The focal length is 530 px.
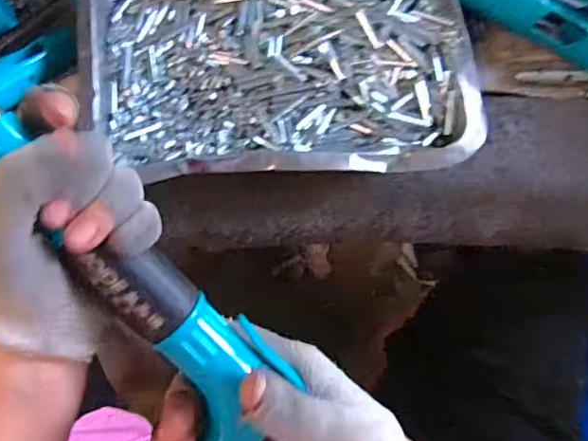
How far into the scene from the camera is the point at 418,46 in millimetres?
380

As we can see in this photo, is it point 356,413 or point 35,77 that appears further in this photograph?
point 35,77

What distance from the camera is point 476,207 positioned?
1.347ft

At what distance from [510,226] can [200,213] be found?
22.0 centimetres

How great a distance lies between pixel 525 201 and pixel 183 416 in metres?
0.285

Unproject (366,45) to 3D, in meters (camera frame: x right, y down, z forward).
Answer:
(0.045, -0.118, 0.377)

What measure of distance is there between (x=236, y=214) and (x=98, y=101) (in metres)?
0.121

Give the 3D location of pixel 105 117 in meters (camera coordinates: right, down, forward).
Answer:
(-0.123, -0.067, 0.328)

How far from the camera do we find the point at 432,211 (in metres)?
0.406

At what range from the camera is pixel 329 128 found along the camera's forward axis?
0.363 meters

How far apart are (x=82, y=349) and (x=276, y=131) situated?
0.624 ft

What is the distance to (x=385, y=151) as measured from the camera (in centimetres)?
35.5

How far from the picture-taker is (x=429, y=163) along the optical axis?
349 millimetres

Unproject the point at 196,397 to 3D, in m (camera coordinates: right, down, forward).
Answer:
(-0.048, 0.085, 0.252)

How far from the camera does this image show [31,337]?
209 millimetres

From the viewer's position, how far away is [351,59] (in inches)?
14.74

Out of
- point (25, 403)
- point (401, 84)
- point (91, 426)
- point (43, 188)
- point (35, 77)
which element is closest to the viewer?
point (43, 188)

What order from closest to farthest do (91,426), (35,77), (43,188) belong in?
1. (43,188)
2. (35,77)
3. (91,426)

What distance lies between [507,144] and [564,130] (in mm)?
43

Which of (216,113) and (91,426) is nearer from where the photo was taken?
(216,113)

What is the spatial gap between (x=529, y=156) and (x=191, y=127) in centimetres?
23.2

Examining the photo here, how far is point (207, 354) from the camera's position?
9.36 inches

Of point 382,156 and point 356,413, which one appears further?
point 382,156
